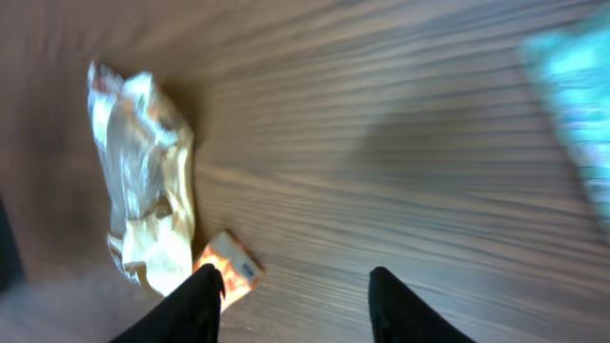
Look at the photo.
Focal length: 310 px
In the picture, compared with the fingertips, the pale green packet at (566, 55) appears higher.
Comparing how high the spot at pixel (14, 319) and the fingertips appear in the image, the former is lower.
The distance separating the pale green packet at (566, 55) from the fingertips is 6.8 inches.
